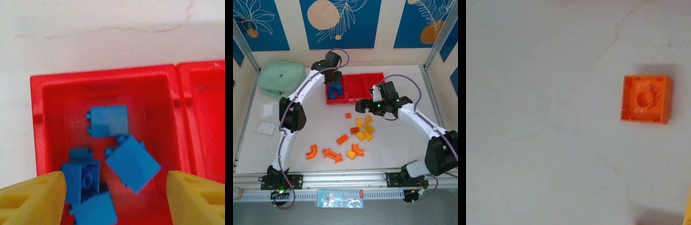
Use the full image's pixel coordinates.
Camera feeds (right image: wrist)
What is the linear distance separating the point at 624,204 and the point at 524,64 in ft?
0.509

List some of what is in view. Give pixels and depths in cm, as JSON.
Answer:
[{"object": "counter", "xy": [488, 98], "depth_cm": 35.3}]

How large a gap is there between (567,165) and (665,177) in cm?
8.5

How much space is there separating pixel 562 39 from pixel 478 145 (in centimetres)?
14.0

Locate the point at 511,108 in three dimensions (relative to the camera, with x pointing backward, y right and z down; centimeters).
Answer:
(-33.2, -6.1, -0.4)

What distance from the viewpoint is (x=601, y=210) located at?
0.263 m

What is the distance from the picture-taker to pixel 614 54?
26.6cm

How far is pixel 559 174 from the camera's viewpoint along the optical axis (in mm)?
291

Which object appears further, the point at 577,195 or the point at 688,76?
the point at 577,195

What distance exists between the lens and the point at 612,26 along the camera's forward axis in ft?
0.884

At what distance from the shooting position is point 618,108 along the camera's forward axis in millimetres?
261

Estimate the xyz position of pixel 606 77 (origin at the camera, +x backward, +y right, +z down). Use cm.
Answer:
(-27.0, 2.1, -2.6)

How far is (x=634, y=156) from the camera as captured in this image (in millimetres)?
249

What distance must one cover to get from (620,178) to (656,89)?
2.75 inches

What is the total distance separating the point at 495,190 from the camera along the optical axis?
339mm

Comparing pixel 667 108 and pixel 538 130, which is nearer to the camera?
pixel 667 108

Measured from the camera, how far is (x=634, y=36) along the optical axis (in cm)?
25.7

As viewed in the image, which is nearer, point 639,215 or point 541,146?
point 639,215
